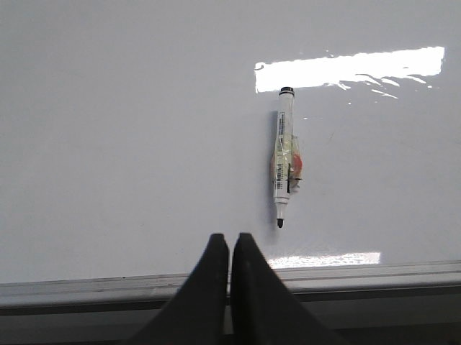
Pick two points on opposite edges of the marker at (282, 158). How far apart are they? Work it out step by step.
Real span: about 13.5 cm
Edges: (280, 227), (286, 87)
Span in the image = sqrt((286 - 280)^2 + (227 - 87)^2) = 140 px
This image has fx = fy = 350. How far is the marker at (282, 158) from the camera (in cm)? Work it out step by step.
Depth = focal length * real span / span in the image = 350 * 13.5 / 140 = 33.8 cm
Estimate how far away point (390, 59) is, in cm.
38.9
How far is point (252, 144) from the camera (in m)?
0.358
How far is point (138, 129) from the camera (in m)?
0.362
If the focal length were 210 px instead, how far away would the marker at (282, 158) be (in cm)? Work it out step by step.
Depth = focal length * real span / span in the image = 210 * 13.5 / 140 = 20.2 cm
